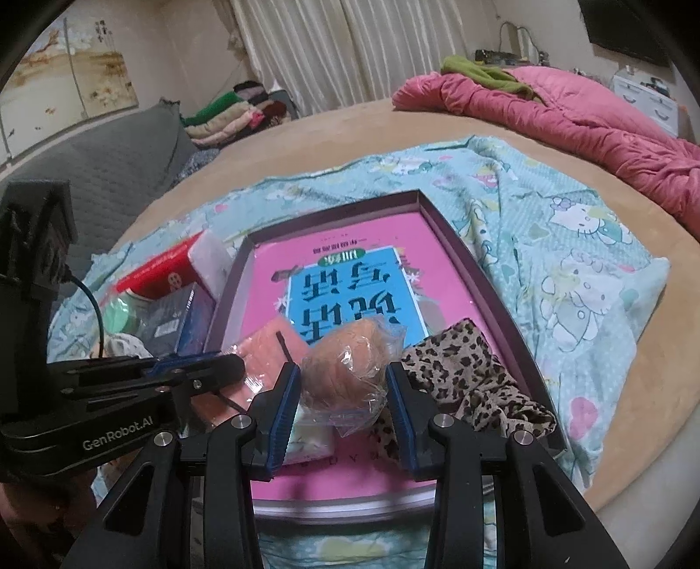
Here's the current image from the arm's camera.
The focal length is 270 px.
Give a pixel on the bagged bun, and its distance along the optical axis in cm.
<346, 363>, 11 cm
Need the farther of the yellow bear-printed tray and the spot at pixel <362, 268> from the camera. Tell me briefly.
I can't tell, because I don't see any yellow bear-printed tray.
